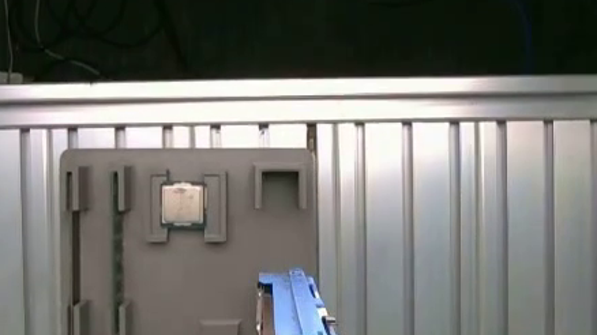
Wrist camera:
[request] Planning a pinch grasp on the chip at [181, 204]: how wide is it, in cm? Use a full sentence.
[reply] From the image, the width of the chip at [181, 204] is estimated at 3.4 centimeters.
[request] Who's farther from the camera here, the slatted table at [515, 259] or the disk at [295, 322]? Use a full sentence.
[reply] Comparing the disk at [295, 322] and the slatted table at [515, 259], the more distant object is the slatted table.
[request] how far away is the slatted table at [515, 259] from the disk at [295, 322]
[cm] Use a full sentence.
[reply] Measured point to point, the disk at [295, 322] and the slatted table at [515, 259] are 34.0 centimeters apart.
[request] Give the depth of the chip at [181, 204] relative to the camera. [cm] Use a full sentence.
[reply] The distance between the lens and the chip at [181, 204] is 42.9 centimeters.
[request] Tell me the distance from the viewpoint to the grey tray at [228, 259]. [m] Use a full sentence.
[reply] From where the picture was taken, the grey tray at [228, 259] is about 0.441 meters away.
